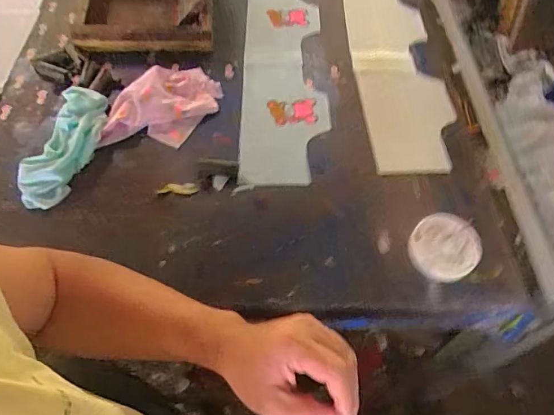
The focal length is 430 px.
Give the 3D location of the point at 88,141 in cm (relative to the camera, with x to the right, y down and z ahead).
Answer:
(-30.0, -10.5, 69.0)

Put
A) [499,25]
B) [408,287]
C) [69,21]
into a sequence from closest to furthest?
[408,287]
[69,21]
[499,25]

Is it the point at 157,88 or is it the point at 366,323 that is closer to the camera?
the point at 366,323

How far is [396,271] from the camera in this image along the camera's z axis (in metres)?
0.613

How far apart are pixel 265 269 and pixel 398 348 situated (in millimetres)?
1015

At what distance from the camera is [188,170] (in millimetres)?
683

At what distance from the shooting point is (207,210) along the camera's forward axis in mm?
664

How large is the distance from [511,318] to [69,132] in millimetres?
739

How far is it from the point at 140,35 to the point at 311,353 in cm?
72.9

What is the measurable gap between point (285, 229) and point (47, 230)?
1.143 ft

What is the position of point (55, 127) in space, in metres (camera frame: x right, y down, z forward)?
(-0.371, -0.134, 0.724)

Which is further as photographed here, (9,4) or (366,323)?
(9,4)

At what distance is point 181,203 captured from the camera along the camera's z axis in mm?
668

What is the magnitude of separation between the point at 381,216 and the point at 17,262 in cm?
46.8

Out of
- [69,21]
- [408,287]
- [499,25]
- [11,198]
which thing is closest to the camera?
[408,287]

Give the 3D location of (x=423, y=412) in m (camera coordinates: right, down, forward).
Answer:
(0.460, 0.643, 1.382)

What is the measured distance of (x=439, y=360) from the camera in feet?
4.638

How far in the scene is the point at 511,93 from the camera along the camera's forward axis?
236.0 cm

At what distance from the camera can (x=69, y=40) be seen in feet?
2.784

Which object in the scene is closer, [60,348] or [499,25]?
[60,348]

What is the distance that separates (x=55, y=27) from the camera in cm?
88.3

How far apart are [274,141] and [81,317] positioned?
16.95 inches

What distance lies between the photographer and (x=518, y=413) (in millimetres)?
1379
